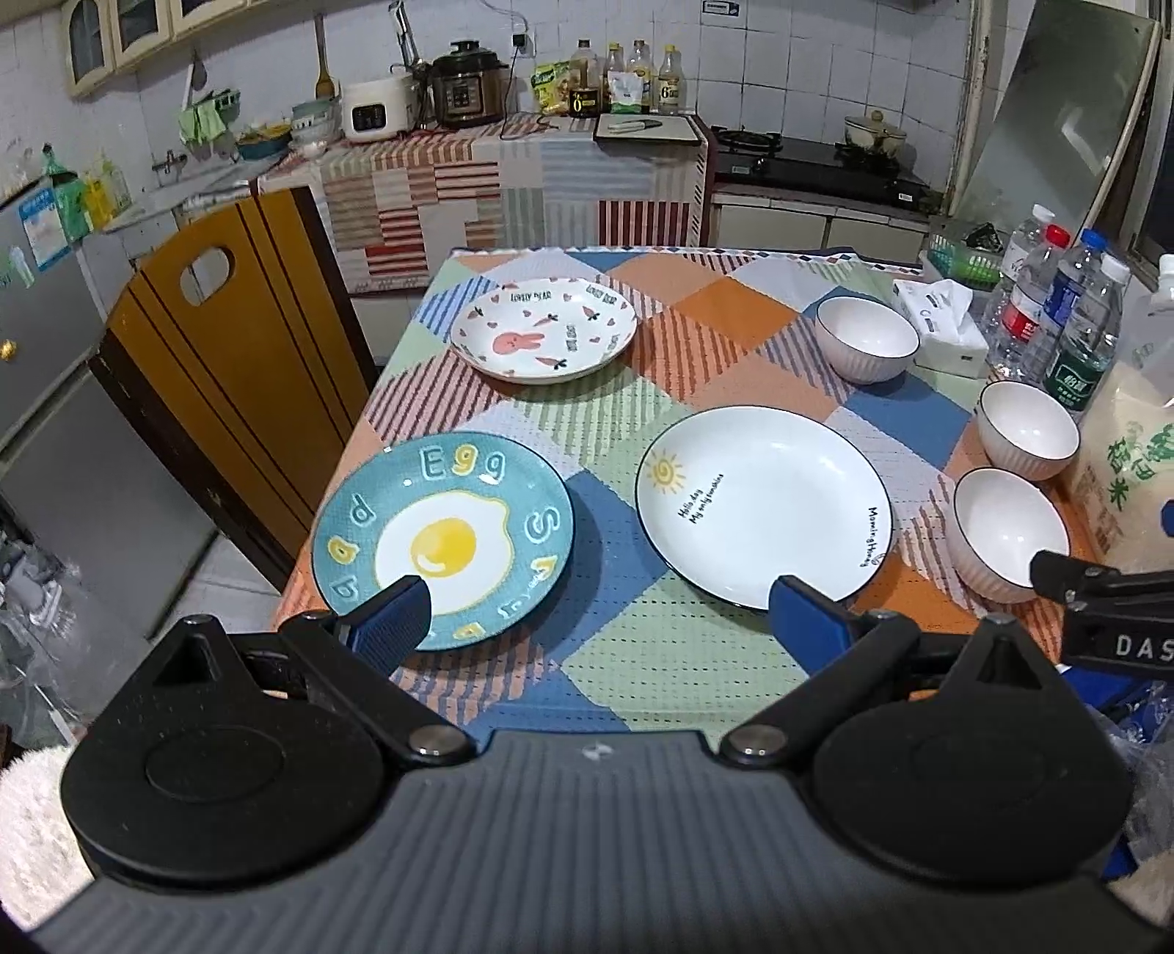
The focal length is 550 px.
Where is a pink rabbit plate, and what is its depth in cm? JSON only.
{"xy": [536, 329], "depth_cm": 60.0}
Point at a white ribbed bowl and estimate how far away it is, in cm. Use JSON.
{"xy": [1000, 521], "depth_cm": 36.7}
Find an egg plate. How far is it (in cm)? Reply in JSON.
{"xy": [470, 514], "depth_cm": 41.9}
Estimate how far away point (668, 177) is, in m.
1.315
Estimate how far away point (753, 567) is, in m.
0.378
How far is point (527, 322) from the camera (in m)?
0.610
